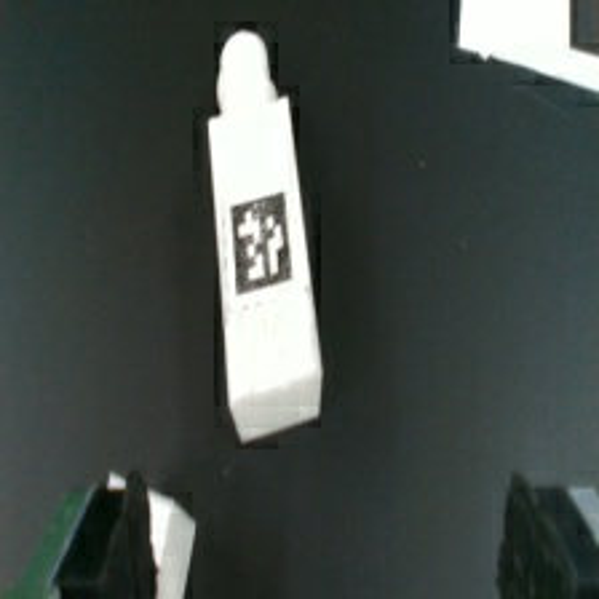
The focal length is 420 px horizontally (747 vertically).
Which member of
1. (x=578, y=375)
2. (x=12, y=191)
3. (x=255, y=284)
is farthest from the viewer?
(x=12, y=191)

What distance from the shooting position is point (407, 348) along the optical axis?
16.5 cm

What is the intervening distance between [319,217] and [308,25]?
0.194 ft

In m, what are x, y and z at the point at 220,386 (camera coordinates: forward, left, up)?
(0.162, 0.032, -0.020)

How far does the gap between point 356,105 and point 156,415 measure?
0.373 feet

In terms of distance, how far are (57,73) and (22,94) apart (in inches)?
0.64

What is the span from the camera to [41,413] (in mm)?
160

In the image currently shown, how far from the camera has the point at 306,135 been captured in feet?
0.62

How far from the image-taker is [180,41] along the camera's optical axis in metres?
0.20

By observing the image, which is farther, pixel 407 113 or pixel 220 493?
pixel 407 113

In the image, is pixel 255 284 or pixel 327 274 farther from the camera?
pixel 327 274

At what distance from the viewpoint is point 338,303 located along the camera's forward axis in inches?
6.70

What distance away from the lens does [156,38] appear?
0.659ft

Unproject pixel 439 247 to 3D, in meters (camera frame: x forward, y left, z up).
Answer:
(0.175, -0.056, 0.011)

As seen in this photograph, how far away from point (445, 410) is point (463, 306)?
0.03m

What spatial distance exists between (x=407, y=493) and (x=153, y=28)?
0.16 meters

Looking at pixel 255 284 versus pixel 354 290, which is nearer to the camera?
pixel 255 284

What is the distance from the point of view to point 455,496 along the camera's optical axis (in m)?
0.15

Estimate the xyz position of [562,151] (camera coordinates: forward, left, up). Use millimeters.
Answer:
(186, -113, 35)

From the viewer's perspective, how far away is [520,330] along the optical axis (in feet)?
0.55

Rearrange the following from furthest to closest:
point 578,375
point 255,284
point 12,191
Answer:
point 12,191 > point 578,375 > point 255,284

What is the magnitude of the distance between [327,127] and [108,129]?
0.321 feet

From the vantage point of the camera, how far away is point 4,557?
0.486ft
